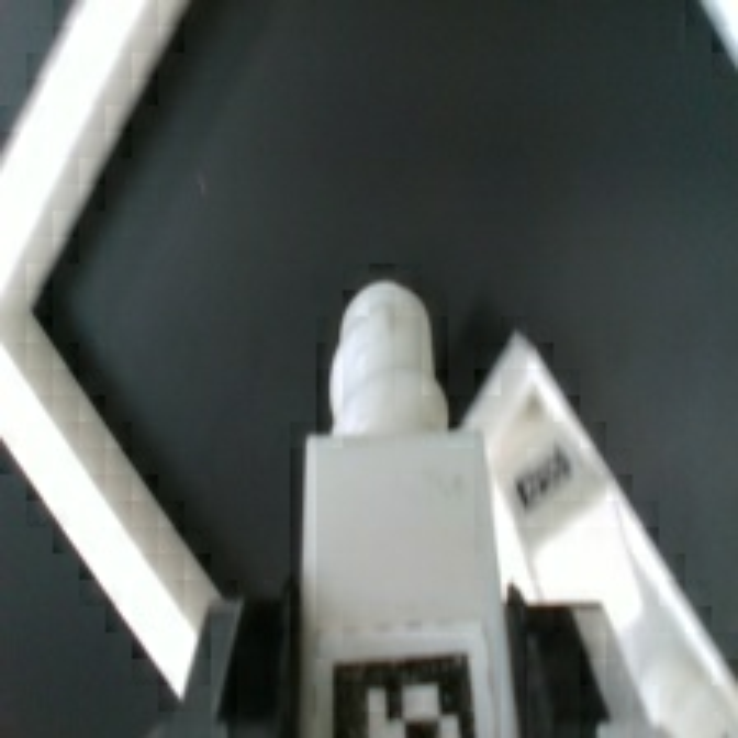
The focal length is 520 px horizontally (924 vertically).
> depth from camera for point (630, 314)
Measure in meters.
It's 0.243 meters away.
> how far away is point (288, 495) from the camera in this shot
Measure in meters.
About 0.257 meters.
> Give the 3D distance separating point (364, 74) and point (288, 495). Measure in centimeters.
They're about 11.9 centimeters apart.
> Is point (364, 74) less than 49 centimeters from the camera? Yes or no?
Yes
